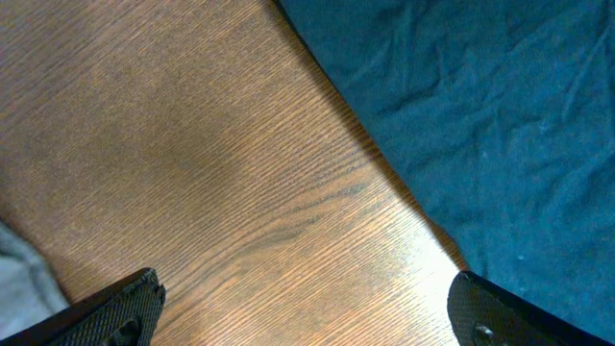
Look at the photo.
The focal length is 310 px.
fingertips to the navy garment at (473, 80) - 16.3 cm
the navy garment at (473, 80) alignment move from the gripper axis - right 10.0 cm, up 4.4 cm
